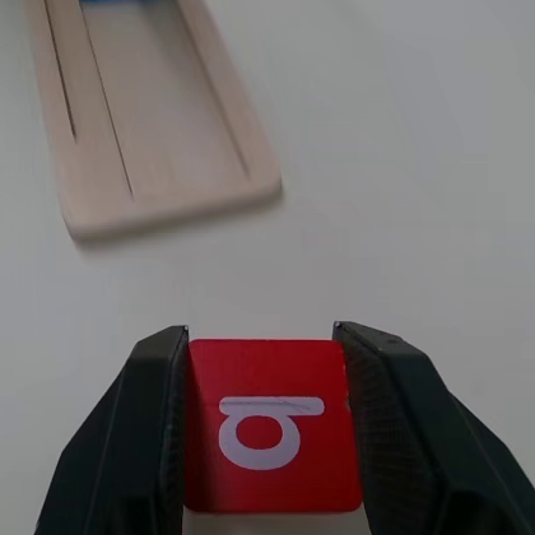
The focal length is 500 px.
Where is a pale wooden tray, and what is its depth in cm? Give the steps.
Location: (158, 138)
Opposite edges: (44, 115), (237, 80)
Apparent size = √((237 - 44)² + (115 - 80)²) = 196 px
Actual size ≈ 6.1 cm
Depth = focal length × actual size / apparent size = 500 × 6.1 / 196 = 15.6 cm
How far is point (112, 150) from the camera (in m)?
0.142
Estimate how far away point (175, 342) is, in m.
0.092
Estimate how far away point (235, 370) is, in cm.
9.4
